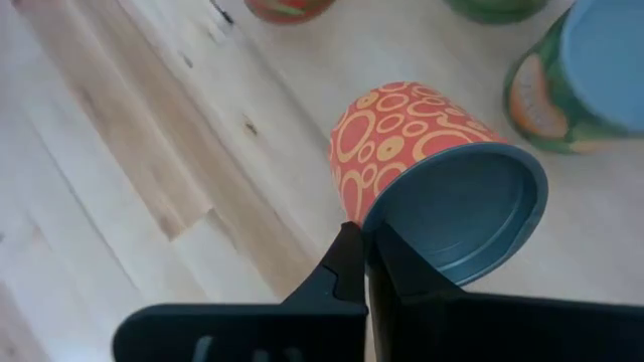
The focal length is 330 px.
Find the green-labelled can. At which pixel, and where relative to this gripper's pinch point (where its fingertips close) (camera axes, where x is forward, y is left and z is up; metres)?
(582, 74), offset (0.007, -0.082, 0.057)

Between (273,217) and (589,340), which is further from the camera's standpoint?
(273,217)

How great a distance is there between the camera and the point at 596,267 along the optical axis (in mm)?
159

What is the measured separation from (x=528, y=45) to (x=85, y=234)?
1.092 feet

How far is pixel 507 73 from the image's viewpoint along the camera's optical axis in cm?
17.2

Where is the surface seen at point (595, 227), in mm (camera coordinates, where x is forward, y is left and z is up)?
(161, -134, -23)

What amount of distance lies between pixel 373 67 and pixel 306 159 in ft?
0.266

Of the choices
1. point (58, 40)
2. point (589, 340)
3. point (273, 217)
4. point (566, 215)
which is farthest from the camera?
point (58, 40)

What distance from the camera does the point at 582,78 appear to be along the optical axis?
0.116 metres

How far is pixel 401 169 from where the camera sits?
0.093 metres

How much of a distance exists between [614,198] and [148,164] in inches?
11.74

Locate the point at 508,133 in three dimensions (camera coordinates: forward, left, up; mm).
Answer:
(171, -97, 26)

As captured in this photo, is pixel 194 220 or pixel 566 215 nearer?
pixel 566 215

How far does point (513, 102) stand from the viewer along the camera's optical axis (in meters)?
0.162

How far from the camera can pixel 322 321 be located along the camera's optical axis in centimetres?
3.4

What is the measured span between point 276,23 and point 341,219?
0.432 ft

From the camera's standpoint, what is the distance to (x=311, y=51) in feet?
0.628

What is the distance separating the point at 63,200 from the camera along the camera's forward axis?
0.263 meters
